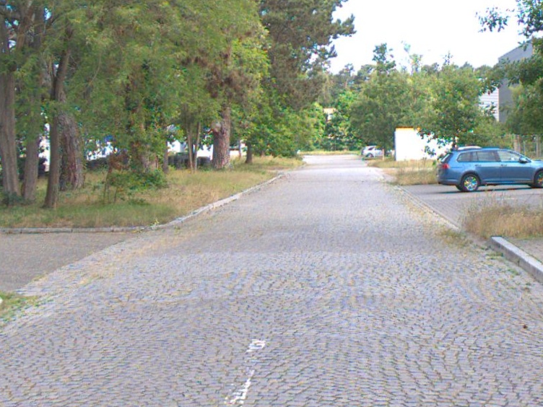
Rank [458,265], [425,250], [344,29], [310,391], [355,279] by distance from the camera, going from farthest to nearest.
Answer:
1. [344,29]
2. [425,250]
3. [458,265]
4. [355,279]
5. [310,391]

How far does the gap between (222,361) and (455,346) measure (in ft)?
6.15

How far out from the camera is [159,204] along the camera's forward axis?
101 ft

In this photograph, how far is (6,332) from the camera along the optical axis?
11163 millimetres

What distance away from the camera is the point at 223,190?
40.4 metres

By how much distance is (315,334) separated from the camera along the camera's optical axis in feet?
32.0

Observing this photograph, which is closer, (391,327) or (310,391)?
(310,391)

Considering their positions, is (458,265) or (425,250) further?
(425,250)

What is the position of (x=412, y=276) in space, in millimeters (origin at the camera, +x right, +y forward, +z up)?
(1716, 14132, -852)

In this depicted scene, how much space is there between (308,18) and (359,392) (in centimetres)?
4973

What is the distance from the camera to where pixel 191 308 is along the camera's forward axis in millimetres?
11698

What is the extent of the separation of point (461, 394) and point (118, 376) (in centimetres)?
243

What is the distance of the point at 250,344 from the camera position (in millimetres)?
9364

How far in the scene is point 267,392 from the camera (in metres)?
7.40

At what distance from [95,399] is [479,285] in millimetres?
6640

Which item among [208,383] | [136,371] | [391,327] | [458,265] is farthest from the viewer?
[458,265]

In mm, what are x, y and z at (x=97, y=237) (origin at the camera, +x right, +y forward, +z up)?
(-3250, 22248, -608)

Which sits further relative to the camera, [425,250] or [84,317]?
[425,250]

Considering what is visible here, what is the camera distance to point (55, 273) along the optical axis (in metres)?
16.3

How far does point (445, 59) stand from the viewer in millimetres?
52386

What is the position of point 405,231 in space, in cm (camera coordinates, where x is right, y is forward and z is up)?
(254, 2201, -50)

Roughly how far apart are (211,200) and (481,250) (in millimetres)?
16574

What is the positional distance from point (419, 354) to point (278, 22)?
47.4m
